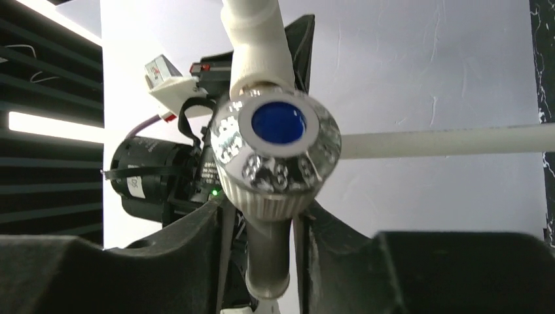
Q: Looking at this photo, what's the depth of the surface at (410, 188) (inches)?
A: 22.5
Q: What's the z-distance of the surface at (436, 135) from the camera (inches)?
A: 10.1
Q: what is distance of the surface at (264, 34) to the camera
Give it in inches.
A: 6.1
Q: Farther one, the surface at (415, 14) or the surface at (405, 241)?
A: surface at (415, 14)
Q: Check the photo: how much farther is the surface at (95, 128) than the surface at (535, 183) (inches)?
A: 57.2
